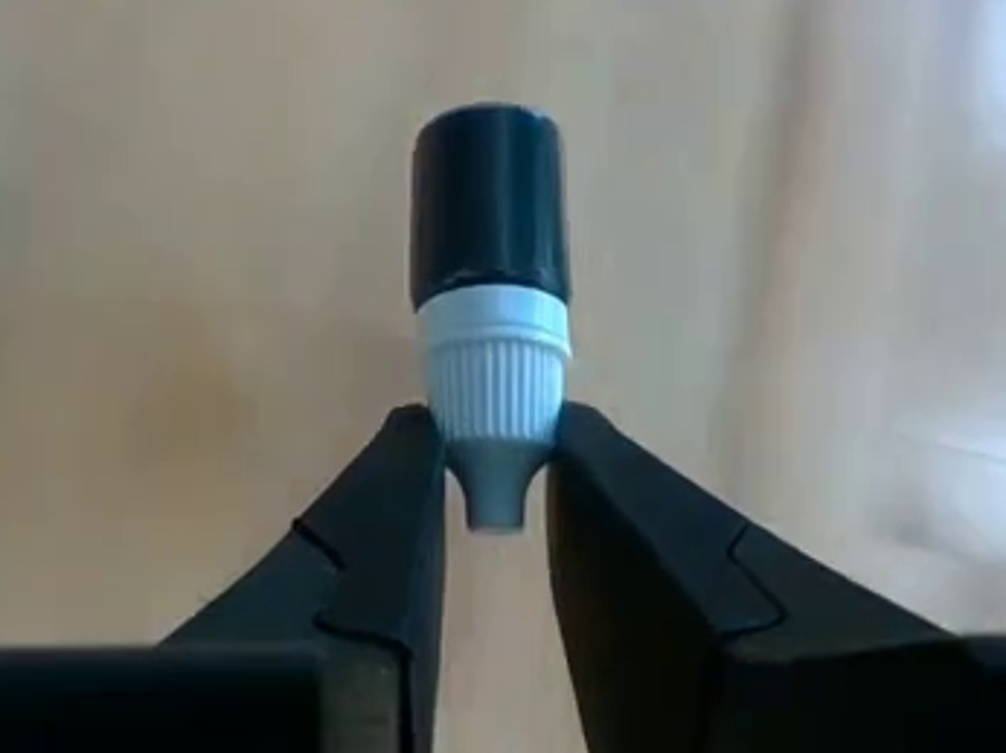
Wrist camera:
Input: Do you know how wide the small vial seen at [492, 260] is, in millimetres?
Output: 16 millimetres
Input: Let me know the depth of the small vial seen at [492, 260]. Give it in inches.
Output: 4 inches
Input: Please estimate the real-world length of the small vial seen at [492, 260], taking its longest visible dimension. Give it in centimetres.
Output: 5 centimetres
